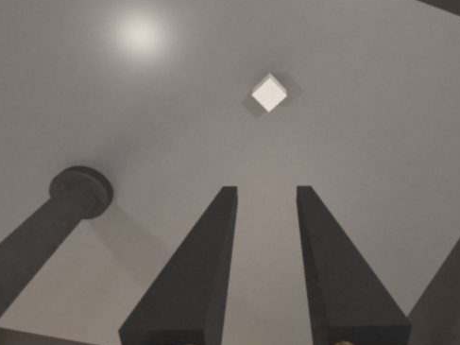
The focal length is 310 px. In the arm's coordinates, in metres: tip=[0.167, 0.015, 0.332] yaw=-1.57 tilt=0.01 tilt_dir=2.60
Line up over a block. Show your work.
Block: at (269, 92)
Going straight down, the gripper lands at: (268, 72)
Gap right in the image ≈ 0.002 m
Gap up in the image ≈ -0.020 m
Image right, in the arm's axes = (cos(yaw), sin(yaw)) = (cos(-1.57), sin(-1.57)) = (0.001, -1.000)
Image up, in the arm's axes = (-sin(yaw), cos(yaw)) = (1.000, 0.001)
Move = gap right · image right + gap up · image up = 0.002 · (0.001, -1.000) + (-0.020) · (1.000, 0.001) = (-0.020, -0.002) m
Target = tip + move = (0.167, 0.015) + (-0.020, -0.002) = (0.147, 0.013) m
Distance to move = √((-0.020)² + (-0.002)²) = 0.02010 m
Lined up to begin with (within 0.02 m)? 0.02010 ≥ 0.02, so no
